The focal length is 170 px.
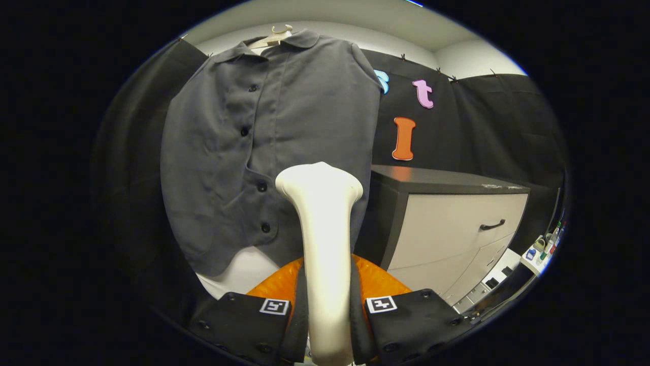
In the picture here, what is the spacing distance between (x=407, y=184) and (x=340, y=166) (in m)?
0.110

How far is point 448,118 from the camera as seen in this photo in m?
0.990

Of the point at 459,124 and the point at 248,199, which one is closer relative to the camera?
the point at 248,199

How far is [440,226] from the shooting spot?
22.4 centimetres

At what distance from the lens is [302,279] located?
0.099 metres

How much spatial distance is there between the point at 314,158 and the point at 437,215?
0.728 feet

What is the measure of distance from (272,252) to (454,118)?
160.0 cm

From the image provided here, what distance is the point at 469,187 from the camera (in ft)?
0.685

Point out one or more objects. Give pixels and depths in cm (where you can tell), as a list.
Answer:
- pale hanger (277, 36)
- white garment steamer (323, 243): 11.9 cm
- cabinet (457, 229): 23.2 cm
- dark grey button-up shirt (284, 152): 25.6 cm

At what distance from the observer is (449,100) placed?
0.948 metres

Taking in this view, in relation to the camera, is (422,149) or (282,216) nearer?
(282,216)

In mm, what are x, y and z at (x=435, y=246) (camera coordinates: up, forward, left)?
(-116, 235, -187)

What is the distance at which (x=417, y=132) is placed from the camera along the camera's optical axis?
1014 mm

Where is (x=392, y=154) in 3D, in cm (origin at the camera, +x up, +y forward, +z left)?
(27.6, 105.5, -43.1)

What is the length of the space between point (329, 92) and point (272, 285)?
0.314m

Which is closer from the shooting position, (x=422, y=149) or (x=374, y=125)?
(x=374, y=125)

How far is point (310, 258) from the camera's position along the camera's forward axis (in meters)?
0.114

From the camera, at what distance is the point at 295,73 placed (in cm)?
23.5
